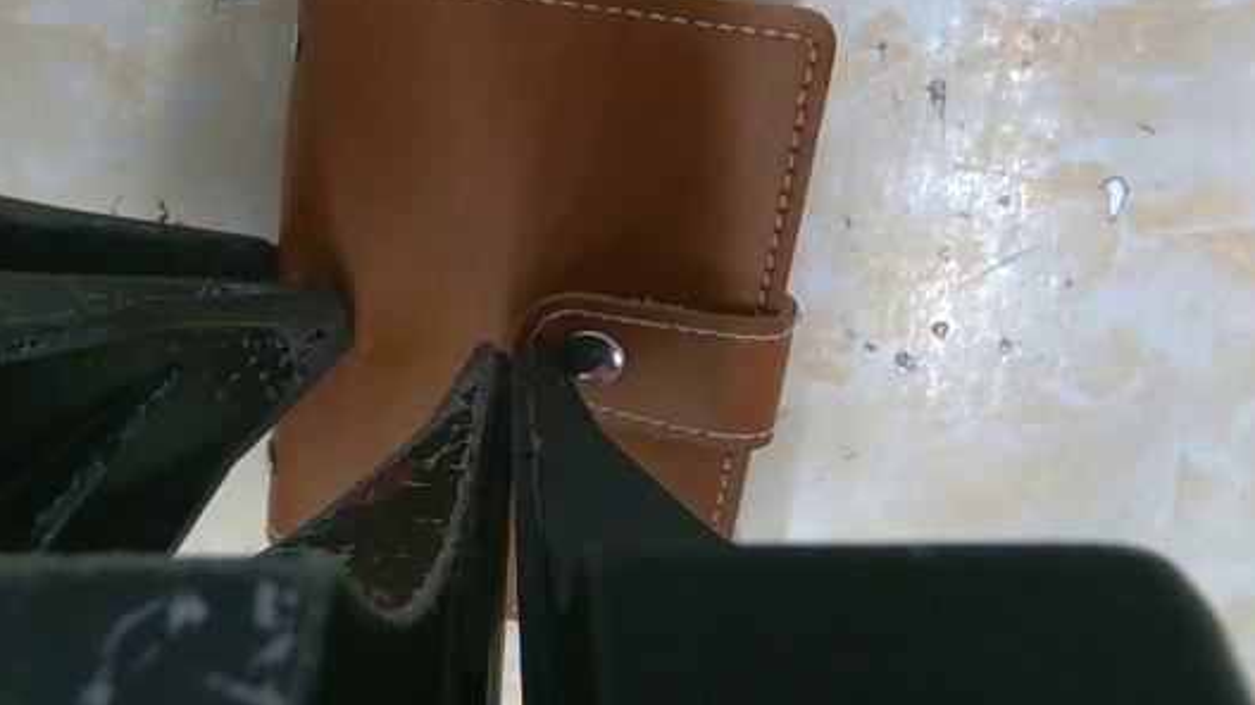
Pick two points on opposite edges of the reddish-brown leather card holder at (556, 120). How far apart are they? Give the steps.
Real size ≈ 7.9 cm
Edges: (281, 234), (787, 276)
Size in the image = √((787 - 281)² + (276 - 234)²) = 508 px
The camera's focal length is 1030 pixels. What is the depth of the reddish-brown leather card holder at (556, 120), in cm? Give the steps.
Depth = focal length × real size / size in the image = 1030 × 7.9 / 508 = 16.0 cm
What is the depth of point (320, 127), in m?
0.16
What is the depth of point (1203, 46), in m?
0.14
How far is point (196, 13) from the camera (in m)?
0.17
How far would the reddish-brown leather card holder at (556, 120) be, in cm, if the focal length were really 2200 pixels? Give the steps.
Depth = focal length × real size / size in the image = 2200 × 7.9 / 508 = 34.2 cm
